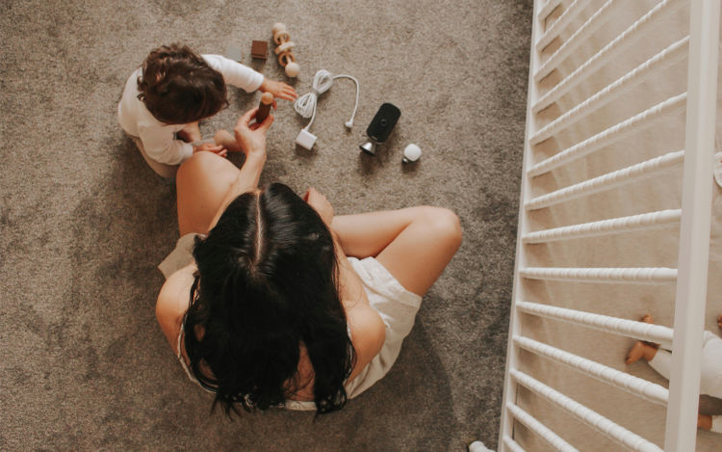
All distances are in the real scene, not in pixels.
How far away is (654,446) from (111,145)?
4.46ft

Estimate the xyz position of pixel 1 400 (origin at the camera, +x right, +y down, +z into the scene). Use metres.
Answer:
(-0.94, 0.46, 1.14)

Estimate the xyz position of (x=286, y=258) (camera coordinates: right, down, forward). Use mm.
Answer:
(-105, 46, 616)

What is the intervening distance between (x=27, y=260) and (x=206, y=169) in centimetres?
58

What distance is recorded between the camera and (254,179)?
1.06m

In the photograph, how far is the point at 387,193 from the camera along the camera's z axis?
123 centimetres

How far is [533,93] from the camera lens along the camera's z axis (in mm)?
1081

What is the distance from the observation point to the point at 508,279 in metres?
1.21

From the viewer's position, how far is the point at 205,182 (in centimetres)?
104

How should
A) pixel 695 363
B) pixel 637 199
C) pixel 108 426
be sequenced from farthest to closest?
pixel 108 426
pixel 637 199
pixel 695 363

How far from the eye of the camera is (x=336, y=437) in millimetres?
1149

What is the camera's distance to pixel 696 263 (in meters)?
0.56

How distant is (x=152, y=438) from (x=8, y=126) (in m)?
0.93

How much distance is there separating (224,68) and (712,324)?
1.29 meters

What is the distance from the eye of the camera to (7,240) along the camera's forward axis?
1.17 metres

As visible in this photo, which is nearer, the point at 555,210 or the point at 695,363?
the point at 695,363

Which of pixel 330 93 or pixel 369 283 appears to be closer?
pixel 369 283

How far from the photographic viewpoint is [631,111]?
963mm

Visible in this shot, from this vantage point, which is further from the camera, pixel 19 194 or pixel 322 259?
pixel 19 194

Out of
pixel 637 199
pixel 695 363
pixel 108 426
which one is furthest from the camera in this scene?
pixel 108 426

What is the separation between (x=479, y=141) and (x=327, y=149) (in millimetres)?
435

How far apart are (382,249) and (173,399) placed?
0.68 metres

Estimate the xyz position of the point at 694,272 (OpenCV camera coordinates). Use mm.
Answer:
(427, 59, 559)
